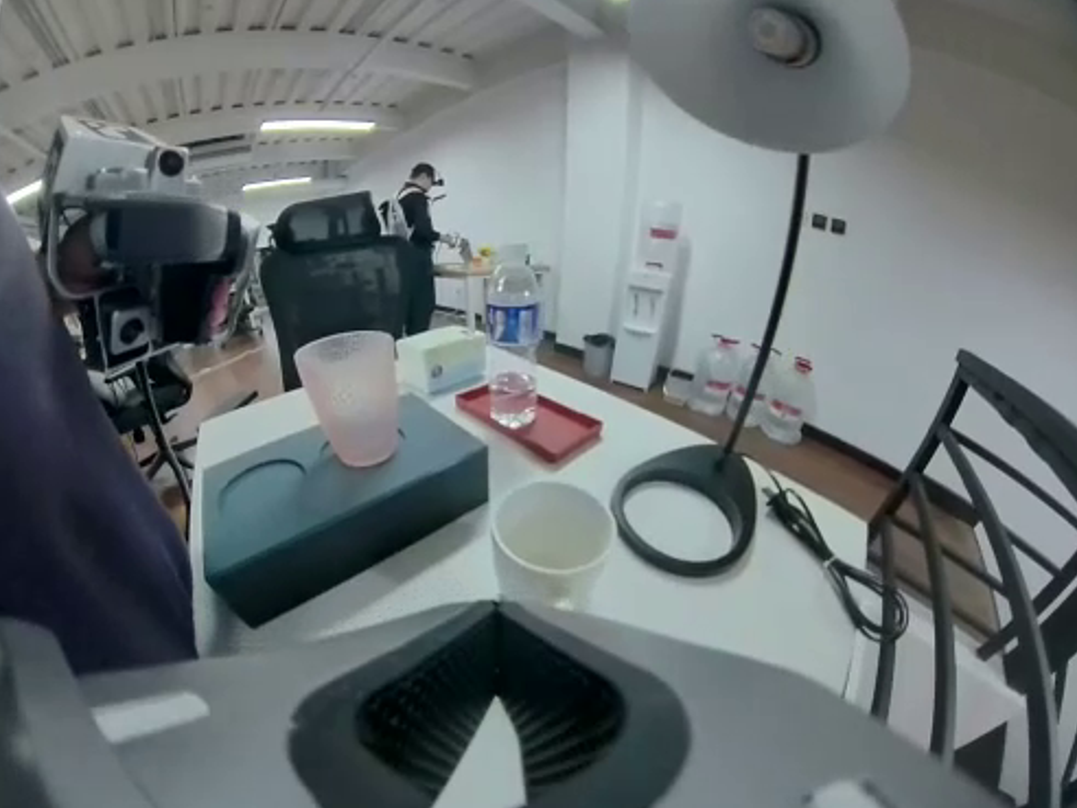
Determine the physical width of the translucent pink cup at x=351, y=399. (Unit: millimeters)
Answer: Roughly 69 mm.
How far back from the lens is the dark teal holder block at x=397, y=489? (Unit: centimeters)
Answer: Roughly 25.0 cm.
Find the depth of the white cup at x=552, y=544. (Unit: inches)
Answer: Roughly 10.0 in.
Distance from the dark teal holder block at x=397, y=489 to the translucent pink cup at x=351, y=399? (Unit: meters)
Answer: Roughly 0.077 m.
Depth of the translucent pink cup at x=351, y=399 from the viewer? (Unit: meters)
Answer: Roughly 0.235 m.
